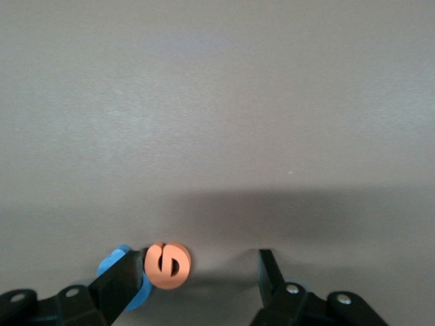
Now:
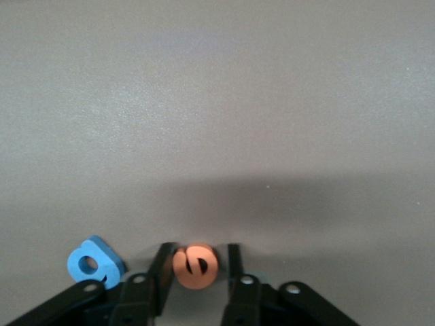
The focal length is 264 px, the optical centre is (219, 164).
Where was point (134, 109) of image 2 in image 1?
[156, 90]
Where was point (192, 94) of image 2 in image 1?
[215, 77]
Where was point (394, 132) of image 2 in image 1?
[425, 120]
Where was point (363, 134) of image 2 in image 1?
[392, 122]
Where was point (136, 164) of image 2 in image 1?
[157, 145]
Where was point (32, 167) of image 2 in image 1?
[54, 145]
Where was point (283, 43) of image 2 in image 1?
[309, 27]
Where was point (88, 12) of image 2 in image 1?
out of view
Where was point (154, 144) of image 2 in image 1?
[175, 125]
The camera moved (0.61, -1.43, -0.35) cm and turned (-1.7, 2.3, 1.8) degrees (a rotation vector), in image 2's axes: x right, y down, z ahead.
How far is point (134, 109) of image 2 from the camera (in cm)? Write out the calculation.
Same point in image 1: (156, 90)
Lens distortion: small
Corrected for the turn = (156, 90) rotated by (1.7, -2.3, -1.8) degrees = (142, 83)
Disparity in y = 83 - 109 = -26 px
Pixels from centre = 83 - 164 = -81 px
Depth = (focal length * move down - pixels from centre * move ahead) / disparity = (264 * (-1.43) - (-81) * (-0.35)) / (-26) = (-377.52 - 28.35) / (-26) = -405.87 / (-26) = 15.6 cm
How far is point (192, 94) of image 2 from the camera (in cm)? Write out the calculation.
Same point in image 1: (215, 77)
Lens distortion: small
Corrected for the turn = (215, 77) rotated by (1.7, -2.3, -1.8) degrees = (201, 68)
Disparity in y = 68 - 94 = -26 px
Pixels from centre = 68 - 164 = -96 px
Depth = (focal length * move down - pixels from centre * move ahead) / disparity = (264 * (-1.43) - (-96) * (-0.35)) / (-26) = (-377.52 - 33.6) / (-26) = -411.12 / (-26) = 15.8 cm
